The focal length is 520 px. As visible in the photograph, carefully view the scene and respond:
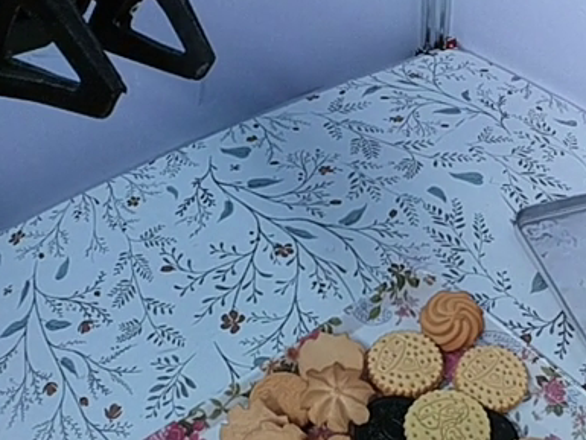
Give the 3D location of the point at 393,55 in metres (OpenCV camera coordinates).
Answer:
(0.142, -0.239, 0.716)

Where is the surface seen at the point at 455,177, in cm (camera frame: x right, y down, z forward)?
(14.7, -3.9, 45.3)

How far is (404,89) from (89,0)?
42.4cm

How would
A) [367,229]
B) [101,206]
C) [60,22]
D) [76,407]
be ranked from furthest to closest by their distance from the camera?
[101,206]
[367,229]
[76,407]
[60,22]

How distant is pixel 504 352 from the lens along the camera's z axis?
11.77 inches

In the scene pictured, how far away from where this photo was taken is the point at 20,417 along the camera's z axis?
31.1cm

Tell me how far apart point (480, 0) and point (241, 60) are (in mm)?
329

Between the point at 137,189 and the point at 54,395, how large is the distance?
22.2 cm

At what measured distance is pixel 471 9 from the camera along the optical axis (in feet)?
2.12

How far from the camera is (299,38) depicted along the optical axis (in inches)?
24.45

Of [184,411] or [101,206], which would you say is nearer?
[184,411]

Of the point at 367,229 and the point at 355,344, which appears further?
the point at 367,229

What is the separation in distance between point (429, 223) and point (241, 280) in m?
0.16

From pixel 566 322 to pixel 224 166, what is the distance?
334 millimetres

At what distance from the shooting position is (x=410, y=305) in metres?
0.35

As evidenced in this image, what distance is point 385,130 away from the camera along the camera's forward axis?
1.705 ft

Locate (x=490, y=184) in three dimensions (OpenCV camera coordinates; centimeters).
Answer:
(17.6, -3.3, 44.1)

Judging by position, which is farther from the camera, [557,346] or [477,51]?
[477,51]

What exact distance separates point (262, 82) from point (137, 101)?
0.520 ft

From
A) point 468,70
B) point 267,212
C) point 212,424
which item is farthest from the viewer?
point 468,70

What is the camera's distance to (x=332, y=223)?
1.392 ft

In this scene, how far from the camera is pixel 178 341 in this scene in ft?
1.15

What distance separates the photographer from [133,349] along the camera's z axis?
34.9 centimetres
